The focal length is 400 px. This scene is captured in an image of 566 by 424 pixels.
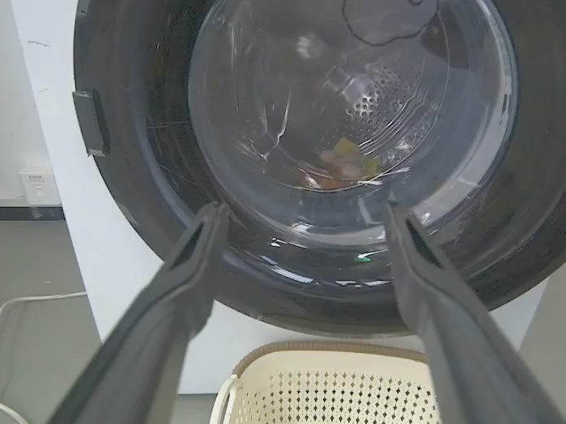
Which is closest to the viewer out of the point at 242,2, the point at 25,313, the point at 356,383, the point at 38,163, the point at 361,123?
the point at 242,2

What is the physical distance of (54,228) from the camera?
1.090 meters

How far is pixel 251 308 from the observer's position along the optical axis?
46.4 centimetres

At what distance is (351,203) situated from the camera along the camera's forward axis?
0.478 meters

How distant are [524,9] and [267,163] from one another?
297mm

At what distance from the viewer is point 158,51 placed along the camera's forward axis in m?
0.364

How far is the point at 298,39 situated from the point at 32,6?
245 mm

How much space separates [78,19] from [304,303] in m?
0.358

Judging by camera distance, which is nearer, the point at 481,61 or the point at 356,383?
the point at 481,61

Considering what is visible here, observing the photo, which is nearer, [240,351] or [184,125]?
[184,125]

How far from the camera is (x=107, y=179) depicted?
1.342 ft

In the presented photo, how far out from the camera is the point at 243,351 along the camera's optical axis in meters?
0.577

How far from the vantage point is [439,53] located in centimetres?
38.6

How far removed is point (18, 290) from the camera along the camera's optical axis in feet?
2.902

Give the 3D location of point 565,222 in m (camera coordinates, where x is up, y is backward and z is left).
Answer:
(-0.011, -0.360, -0.271)

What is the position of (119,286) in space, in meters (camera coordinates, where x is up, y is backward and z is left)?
(-0.095, -0.519, 0.206)

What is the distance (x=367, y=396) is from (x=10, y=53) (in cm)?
103.1

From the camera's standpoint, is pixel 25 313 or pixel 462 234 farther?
pixel 25 313

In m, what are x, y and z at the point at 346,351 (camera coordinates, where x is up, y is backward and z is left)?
(-0.193, -0.550, -0.087)

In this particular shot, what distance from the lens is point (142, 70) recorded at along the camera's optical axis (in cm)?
36.7

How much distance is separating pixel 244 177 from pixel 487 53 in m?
0.287

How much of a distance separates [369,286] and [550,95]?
0.269 meters

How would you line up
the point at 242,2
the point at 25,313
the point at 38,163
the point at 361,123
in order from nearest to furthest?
the point at 242,2
the point at 361,123
the point at 25,313
the point at 38,163
